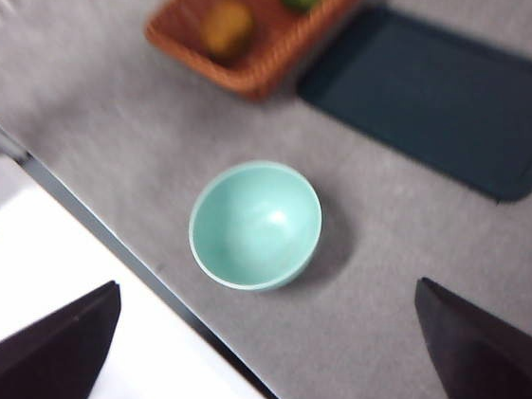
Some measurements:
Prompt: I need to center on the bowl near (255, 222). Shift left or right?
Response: left

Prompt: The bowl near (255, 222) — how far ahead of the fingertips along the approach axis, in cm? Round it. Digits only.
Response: 28

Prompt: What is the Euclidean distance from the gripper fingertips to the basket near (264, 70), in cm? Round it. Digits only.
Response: 36

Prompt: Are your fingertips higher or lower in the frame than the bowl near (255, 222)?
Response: lower

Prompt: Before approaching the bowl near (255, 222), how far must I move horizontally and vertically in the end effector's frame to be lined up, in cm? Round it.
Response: left: 1, down: 11

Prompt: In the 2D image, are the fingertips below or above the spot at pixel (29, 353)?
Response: above

